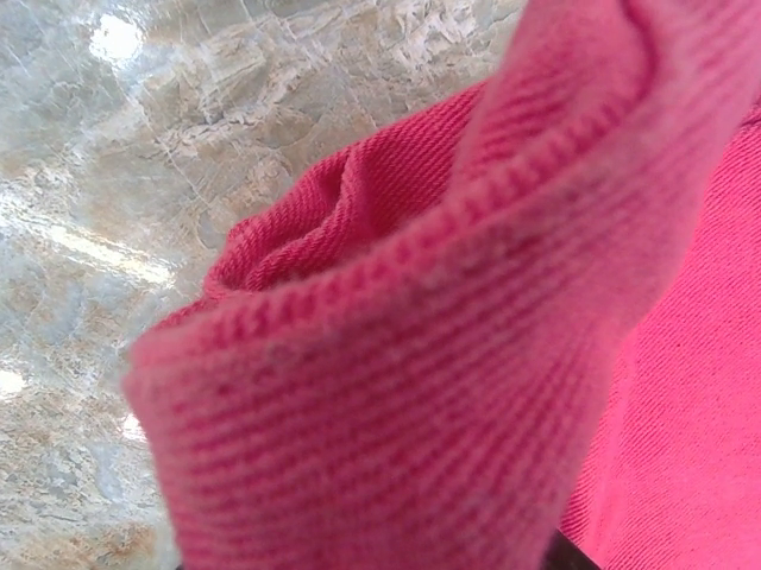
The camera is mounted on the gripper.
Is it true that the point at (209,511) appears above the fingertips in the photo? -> no
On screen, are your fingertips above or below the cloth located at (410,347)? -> below
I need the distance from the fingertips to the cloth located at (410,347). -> 4.5 centimetres
